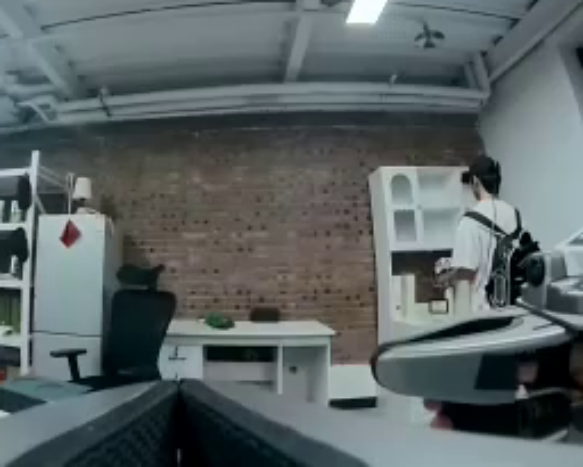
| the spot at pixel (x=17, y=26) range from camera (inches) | 59 |
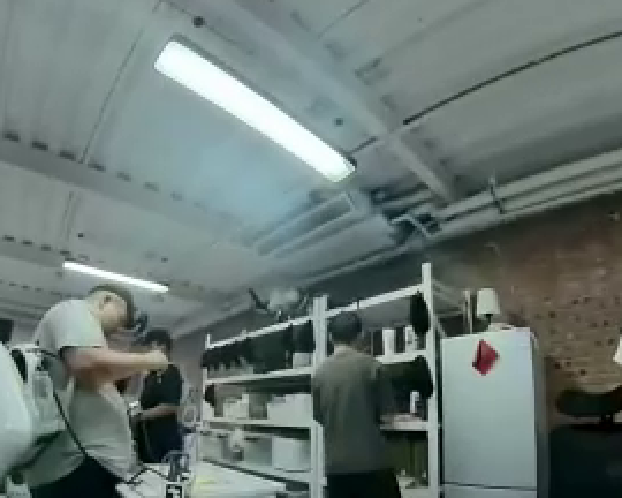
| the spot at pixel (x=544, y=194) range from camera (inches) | 82 |
